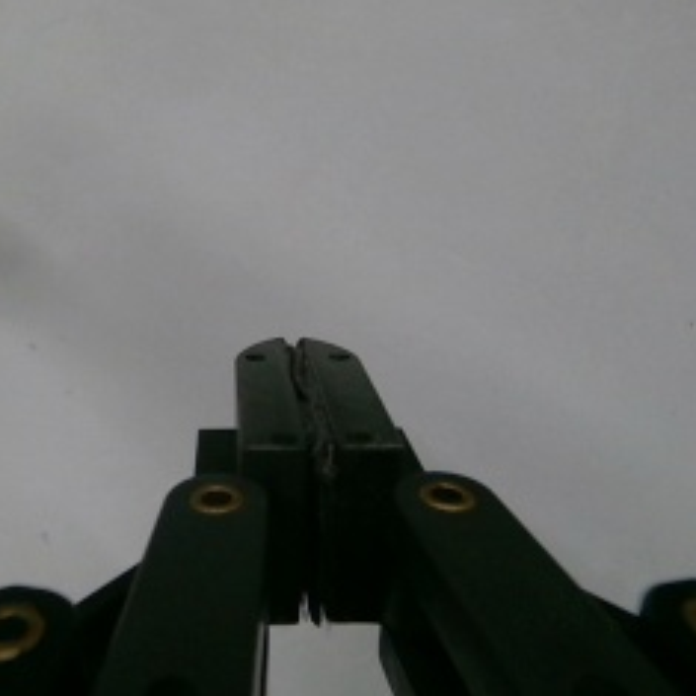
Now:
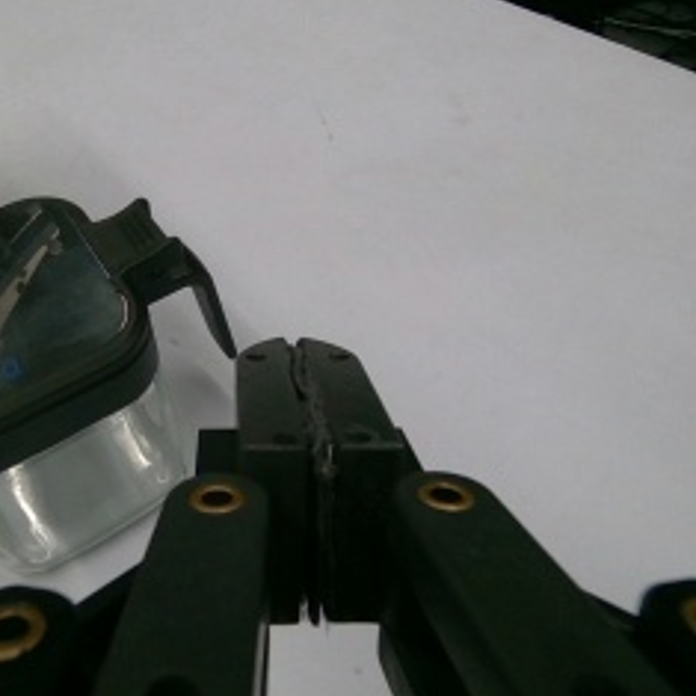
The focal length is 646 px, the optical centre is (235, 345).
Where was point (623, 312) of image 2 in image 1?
[324, 134]
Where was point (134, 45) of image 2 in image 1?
out of view
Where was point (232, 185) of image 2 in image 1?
out of view
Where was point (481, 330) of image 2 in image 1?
[182, 172]
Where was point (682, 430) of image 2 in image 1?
[371, 243]
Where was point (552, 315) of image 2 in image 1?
[254, 147]
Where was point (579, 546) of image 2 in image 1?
hidden
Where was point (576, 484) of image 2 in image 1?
[268, 311]
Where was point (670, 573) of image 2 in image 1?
hidden
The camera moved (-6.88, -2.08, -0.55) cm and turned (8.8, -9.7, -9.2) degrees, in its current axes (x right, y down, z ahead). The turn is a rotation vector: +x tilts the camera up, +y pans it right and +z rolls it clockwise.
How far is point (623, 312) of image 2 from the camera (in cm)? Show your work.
Same point in image 1: (324, 134)
Lens distortion: small
Corrected for the turn = (324, 134) rotated by (-8.8, 9.7, 9.2) degrees = (459, 258)
Disparity in x = 459 − 623 = -164 px
Pixels from centre = 459 − 235 = 224 px
Depth = (focal length × move right − pixels from centre × move ahead) / disparity = (646 × (-6.88) − 224 × (-0.55)) / (-164) = (-4444.48 − (-123.2)) / (-164) = -4321.28 / (-164) = 26.3 cm
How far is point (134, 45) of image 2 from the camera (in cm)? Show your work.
Same point in image 1: out of view, so can't triangulate
Depth by eye ≈ 41.9 cm
